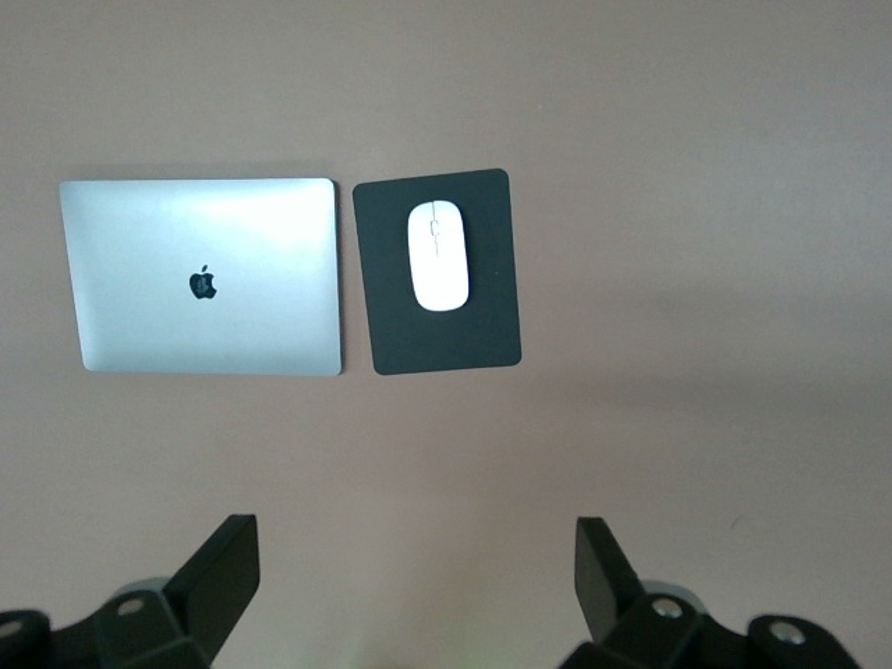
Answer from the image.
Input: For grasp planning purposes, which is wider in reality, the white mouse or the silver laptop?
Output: the silver laptop
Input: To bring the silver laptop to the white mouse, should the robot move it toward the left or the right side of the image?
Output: right
